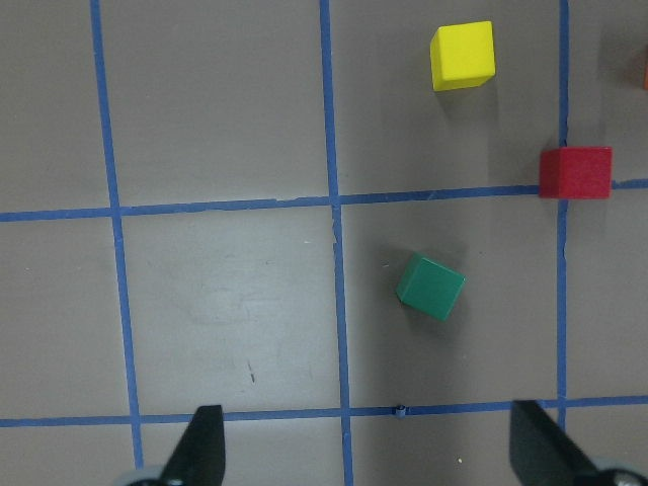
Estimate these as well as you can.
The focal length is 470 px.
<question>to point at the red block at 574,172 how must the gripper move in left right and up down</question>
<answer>It needs 22.0 cm to the right and 9.3 cm up.</answer>
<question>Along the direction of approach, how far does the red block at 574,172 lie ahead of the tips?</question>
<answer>Around 29.8 cm forward.</answer>
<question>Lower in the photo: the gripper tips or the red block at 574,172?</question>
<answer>The gripper tips are lower in the photo.</answer>
